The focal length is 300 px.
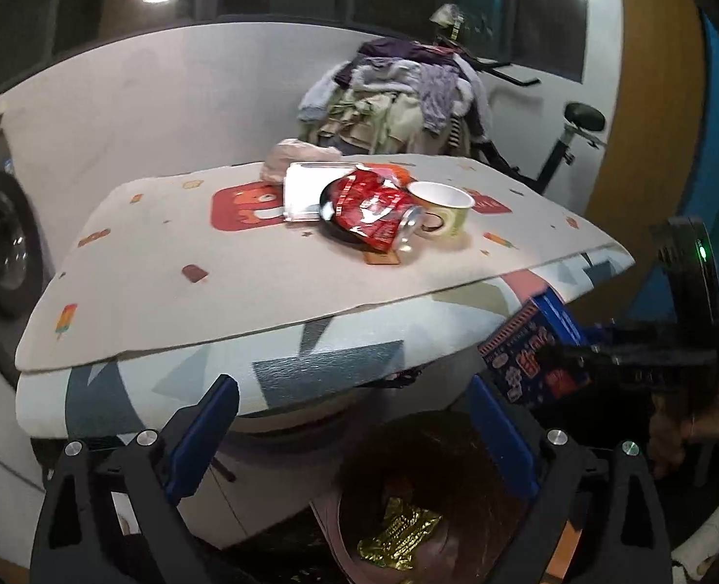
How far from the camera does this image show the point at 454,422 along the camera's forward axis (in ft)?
1.150

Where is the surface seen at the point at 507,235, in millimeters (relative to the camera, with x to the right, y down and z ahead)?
(222, -84, 405)

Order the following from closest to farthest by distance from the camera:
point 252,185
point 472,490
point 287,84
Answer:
1. point 472,490
2. point 252,185
3. point 287,84

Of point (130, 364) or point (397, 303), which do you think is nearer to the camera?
point (130, 364)

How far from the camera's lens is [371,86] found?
35.18 inches

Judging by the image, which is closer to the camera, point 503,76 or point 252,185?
point 252,185

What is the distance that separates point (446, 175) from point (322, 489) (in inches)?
28.92

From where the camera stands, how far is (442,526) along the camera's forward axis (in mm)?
392

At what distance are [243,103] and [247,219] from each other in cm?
97.5

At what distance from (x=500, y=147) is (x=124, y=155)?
1.832m

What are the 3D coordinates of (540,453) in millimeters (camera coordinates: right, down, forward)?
(51, 45, 64)

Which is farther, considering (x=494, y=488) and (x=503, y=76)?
(x=503, y=76)

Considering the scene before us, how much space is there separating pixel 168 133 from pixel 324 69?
0.750 m

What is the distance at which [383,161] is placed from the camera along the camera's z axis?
0.650 metres

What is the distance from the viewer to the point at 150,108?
76.3cm

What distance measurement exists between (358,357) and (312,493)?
1.610 ft

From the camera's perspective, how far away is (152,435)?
0.065 meters

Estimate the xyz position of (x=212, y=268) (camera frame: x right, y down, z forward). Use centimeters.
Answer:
(-15.4, -2.5, 28.9)

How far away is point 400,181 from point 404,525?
0.574 meters

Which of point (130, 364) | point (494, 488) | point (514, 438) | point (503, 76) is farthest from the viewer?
point (503, 76)

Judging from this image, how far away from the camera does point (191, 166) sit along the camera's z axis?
3.334 ft

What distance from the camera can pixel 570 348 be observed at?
0.168 meters

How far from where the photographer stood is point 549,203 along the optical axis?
1.922 feet
